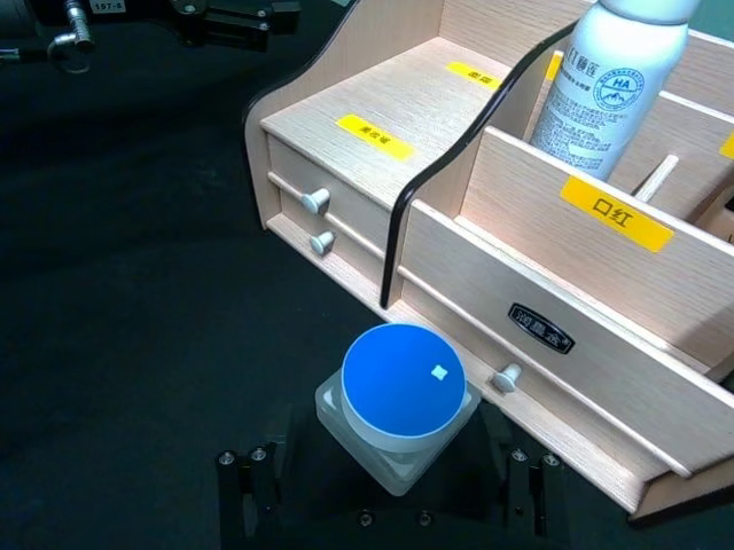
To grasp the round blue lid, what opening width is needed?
about 52mm

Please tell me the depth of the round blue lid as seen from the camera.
about 191mm

